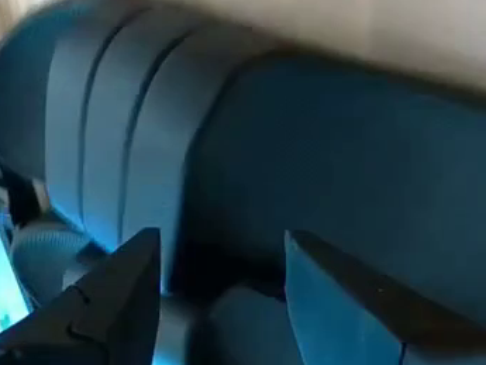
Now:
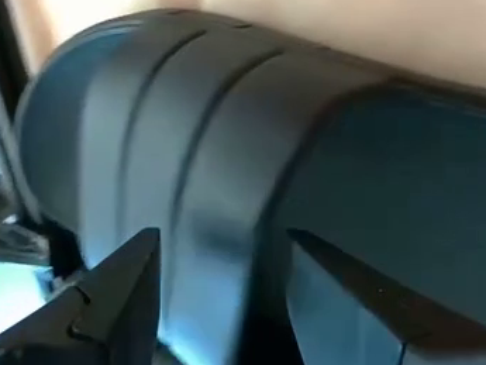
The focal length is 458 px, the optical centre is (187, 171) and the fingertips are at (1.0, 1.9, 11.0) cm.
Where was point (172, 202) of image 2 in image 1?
[123, 153]
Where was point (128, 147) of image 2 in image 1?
[87, 106]
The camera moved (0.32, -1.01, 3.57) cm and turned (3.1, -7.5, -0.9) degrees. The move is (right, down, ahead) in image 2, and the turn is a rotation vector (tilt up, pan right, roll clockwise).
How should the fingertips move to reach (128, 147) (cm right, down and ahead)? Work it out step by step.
In image 1: (87, 106)
Lens distortion: small
With the camera's turn undone = (87, 106) rotated by (-3.1, 7.5, 0.9) degrees = (150, 131)
Parallax in x = 150 − 128 = 22 px
Pixels from centre = 150 − 187 = -37 px
Depth = (focal length × move right − pixels from centre × move ahead) / parallax = (458 × 0.32 − (-37) × 3.57) / 22 = (146.56 − (-132.09)) / 22 = 278.65 / 22 = 12.7 cm
Right of the camera = (x − centre x) × depth / focal length = (128 − 187) × 12.7 / 458 = -1.6 cm
Down from the camera = (y − centre y) × depth / focal length = (147 − 171) × 12.7 / 458 = -0.7 cm
Offset = (right, down, depth) − fingertips = (-1.6, -0.7, 12.7) − (1.0, 1.9, 11.0) = (-2.6, -2.6, 1.7) cm
Between the fingers? no
